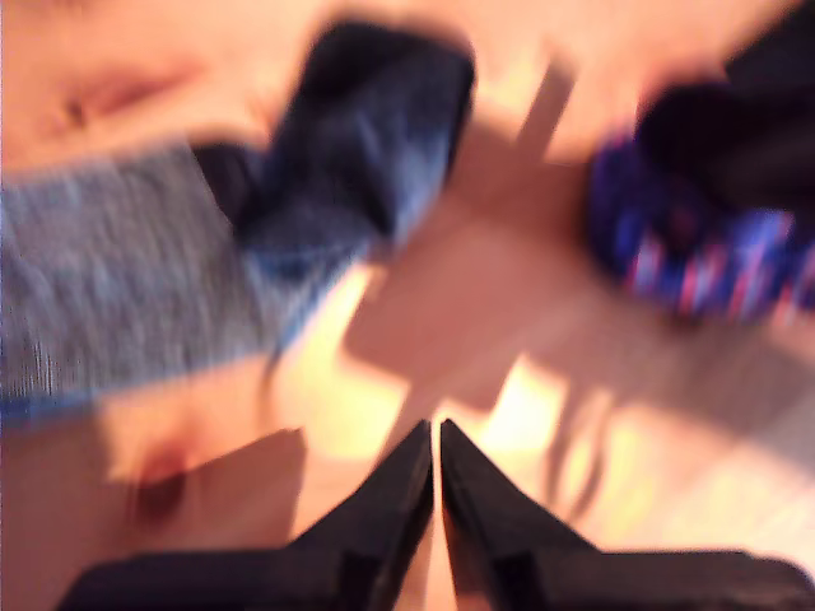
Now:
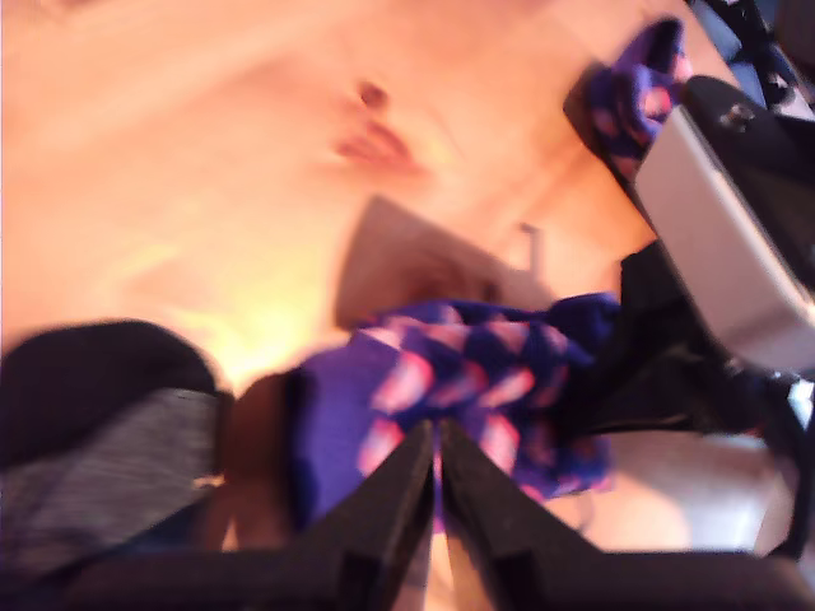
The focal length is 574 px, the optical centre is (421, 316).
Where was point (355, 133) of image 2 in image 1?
out of view
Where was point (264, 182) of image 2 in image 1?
out of view
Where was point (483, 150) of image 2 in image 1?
out of view
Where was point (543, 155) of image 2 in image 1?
out of view
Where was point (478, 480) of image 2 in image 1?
on the gripper
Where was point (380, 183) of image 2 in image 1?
out of view
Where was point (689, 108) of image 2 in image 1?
moved
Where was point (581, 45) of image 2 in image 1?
out of view
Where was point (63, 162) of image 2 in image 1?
out of view
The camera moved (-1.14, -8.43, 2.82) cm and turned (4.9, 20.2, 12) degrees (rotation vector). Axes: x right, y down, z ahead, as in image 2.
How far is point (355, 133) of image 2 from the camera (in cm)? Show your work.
Same point in image 1: out of view, so can't triangulate
Depth by eye ≈ 26.4 cm
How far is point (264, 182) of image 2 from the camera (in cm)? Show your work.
Same point in image 1: out of view, so can't triangulate
Depth by eye ≈ 23.4 cm
